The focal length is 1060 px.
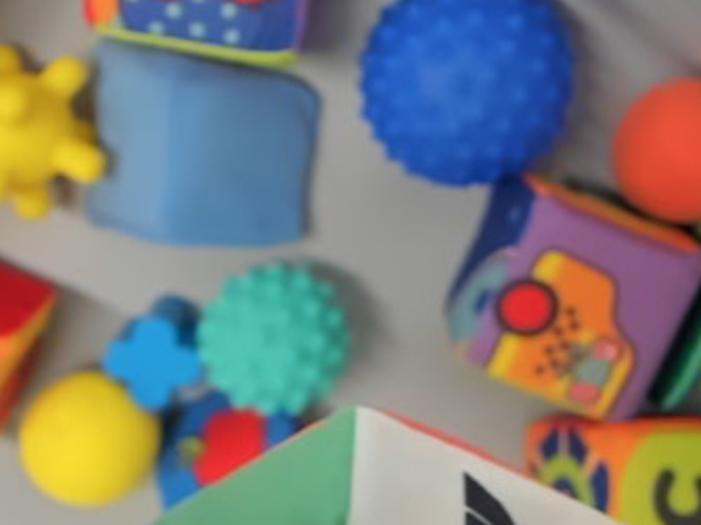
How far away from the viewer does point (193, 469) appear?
485mm

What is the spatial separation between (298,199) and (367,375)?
0.09m

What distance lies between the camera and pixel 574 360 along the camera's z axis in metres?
0.42

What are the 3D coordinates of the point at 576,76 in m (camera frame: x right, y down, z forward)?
(0.099, -0.081, 0.467)

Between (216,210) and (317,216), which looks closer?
(216,210)

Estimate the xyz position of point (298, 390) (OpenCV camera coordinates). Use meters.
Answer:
(-0.023, 0.056, 0.458)

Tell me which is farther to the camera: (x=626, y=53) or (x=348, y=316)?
(x=348, y=316)

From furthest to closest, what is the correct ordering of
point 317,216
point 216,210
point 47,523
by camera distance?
1. point 47,523
2. point 317,216
3. point 216,210

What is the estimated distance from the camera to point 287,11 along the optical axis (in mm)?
396

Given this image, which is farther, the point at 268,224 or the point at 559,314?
the point at 268,224

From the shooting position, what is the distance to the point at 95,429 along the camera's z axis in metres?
0.46

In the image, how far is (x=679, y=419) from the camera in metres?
0.44

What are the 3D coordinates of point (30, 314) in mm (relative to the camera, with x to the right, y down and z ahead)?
(-139, 23, 462)

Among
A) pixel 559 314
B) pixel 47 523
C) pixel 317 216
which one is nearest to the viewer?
pixel 559 314

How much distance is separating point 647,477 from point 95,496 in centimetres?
23.9

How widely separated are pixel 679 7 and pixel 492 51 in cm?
7.1

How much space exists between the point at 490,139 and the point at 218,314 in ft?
0.47

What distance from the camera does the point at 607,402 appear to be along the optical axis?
42.3 centimetres

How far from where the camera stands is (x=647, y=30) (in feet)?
1.47

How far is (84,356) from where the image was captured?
51.1 centimetres

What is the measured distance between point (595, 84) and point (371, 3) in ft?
0.34

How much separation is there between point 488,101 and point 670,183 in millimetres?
91

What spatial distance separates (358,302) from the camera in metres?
0.50
